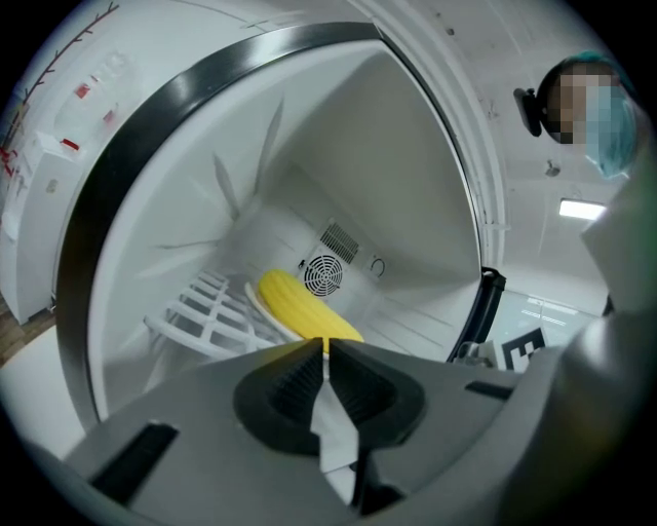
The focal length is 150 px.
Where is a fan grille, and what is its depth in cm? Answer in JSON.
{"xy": [322, 276], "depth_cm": 29.6}
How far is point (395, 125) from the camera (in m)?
0.111
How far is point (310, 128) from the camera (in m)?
0.139
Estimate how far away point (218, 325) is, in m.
0.095
